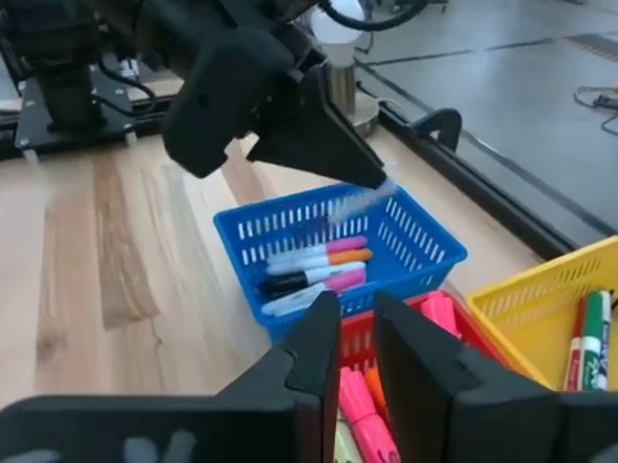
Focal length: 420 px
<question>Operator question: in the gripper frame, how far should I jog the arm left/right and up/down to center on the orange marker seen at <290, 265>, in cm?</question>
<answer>Left 3.1 cm / down 8.7 cm.</answer>
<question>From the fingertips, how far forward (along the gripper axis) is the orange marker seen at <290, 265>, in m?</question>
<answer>0.210 m.</answer>
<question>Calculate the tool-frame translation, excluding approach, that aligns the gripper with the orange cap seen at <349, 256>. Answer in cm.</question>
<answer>Right 1.7 cm / down 8.4 cm.</answer>
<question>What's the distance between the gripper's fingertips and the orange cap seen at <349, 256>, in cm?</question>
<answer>23.7 cm.</answer>
